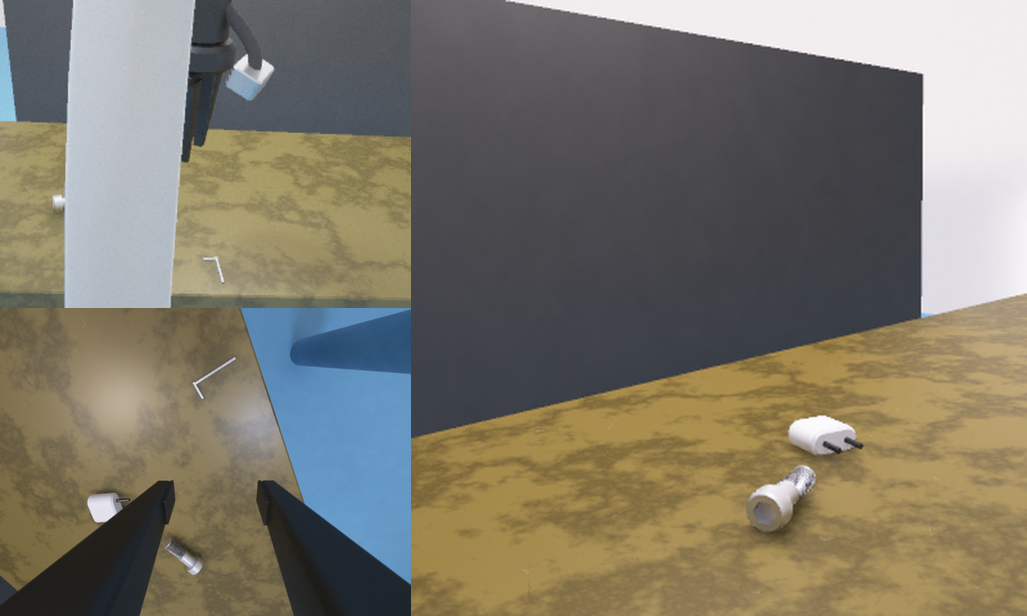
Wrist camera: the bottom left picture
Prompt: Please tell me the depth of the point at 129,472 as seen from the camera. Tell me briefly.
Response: 28.0 centimetres or so.

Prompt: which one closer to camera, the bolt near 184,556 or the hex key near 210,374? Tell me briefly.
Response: The hex key, I think.

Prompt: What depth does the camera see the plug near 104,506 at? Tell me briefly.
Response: Maybe 28.0 centimetres.

